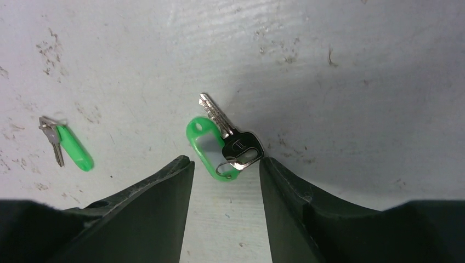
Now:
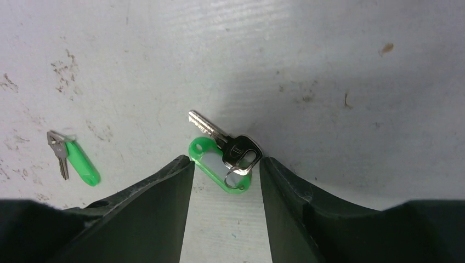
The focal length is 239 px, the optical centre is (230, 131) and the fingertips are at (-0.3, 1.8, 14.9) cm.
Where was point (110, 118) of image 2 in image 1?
[97, 97]
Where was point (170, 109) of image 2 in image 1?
[154, 83]
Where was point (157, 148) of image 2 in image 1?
[145, 127]
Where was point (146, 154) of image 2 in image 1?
[134, 134]
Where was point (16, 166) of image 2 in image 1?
[14, 156]
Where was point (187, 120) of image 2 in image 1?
[172, 93]
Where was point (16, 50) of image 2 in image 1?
[2, 34]
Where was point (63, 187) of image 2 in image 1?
[60, 174]
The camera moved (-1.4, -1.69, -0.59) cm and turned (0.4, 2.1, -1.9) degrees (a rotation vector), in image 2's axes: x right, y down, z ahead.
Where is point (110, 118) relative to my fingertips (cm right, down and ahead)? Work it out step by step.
In image 1: (97, 97)
Lens distortion: small
Corrected for the turn = (97, 97) rotated by (-0.4, -2.1, 1.9) degrees = (87, 93)
Disparity in y = 93 - 118 = -25 px
Pixels from centre = 93 - 131 = -38 px
Depth = (focal length * move down - pixels from centre * move ahead) / disparity = (239 * (-1.69) - (-38) * (-0.59)) / (-25) = (-403.91 - 22.42) / (-25) = -426.33 / (-25) = 17.1 cm
Right of the camera = (x - centre x) * depth / focal length = (110 - 230) * 17.1 / 239 = -8.6 cm
Down from the camera = (y - centre y) * depth / focal length = (118 - 131) * 17.1 / 239 = -0.9 cm
From the fingertips = (right, down, depth) - fingertips = (-8.6, -0.9, 17.1) - (-0.3, 1.8, 14.9) = (-8.3, -2.7, 2.2) cm
Is that point where the fingertips would close? no
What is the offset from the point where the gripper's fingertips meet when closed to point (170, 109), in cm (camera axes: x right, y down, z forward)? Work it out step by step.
In image 1: (154, 83)
Lens distortion: small
Corrected for the turn = (154, 83) rotated by (-0.4, -2.1, 1.9) degrees = (146, 81)
Disparity in y = 81 - 109 = -28 px
Pixels from centre = 81 - 131 = -50 px
Depth = (focal length * move down - pixels from centre * move ahead) / disparity = (239 * (-1.69) - (-50) * (-0.59)) / (-28) = (-403.91 - 29.5) / (-28) = -433.41 / (-28) = 15.5 cm
Right of the camera = (x - centre x) * depth / focal length = (170 - 230) * 15.5 / 239 = -3.9 cm
Down from the camera = (y - centre y) * depth / focal length = (109 - 131) * 15.5 / 239 = -1.4 cm
From the fingertips = (right, down, depth) - fingertips = (-3.9, -1.4, 15.5) - (-0.3, 1.8, 14.9) = (-3.6, -3.2, 0.6) cm
Is that point where the fingertips would close? no
